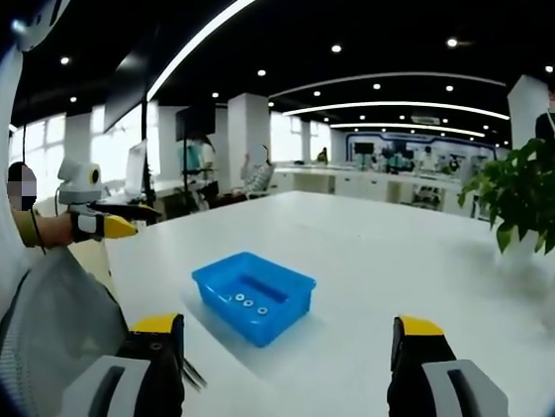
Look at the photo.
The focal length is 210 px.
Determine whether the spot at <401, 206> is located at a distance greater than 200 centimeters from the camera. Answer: nope
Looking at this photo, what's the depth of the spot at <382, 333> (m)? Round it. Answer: 0.23 meters.
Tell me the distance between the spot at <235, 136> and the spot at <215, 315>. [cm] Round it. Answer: I get 407 centimeters.
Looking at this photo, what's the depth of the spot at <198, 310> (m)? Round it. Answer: About 0.29 meters.
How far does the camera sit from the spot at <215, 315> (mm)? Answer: Roughly 285 millimeters.
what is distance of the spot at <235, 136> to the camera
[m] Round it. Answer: It's 3.95 meters away.
